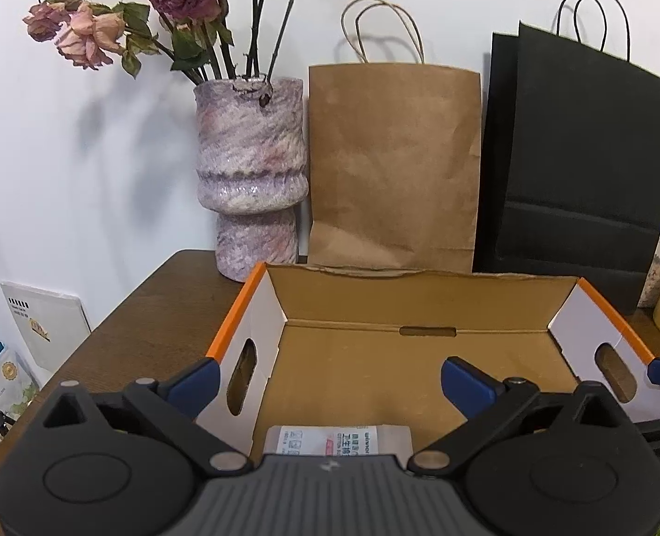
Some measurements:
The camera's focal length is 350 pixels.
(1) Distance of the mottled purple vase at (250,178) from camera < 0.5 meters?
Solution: yes
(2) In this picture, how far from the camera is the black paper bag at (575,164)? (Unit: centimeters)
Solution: The range from the camera to the black paper bag at (575,164) is 29.7 centimeters.
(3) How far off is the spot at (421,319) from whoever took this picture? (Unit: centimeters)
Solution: In camera coordinates, the spot at (421,319) has a depth of 33.1 centimeters.
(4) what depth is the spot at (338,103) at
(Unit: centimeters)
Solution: The spot at (338,103) lies at roughly 37.3 centimeters from the camera.
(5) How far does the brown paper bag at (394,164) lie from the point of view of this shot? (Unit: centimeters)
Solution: The brown paper bag at (394,164) lies at roughly 37.6 centimeters from the camera.
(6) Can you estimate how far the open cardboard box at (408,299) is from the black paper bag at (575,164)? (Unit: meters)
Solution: Going straight from the black paper bag at (575,164) to the open cardboard box at (408,299) covers 0.242 meters.
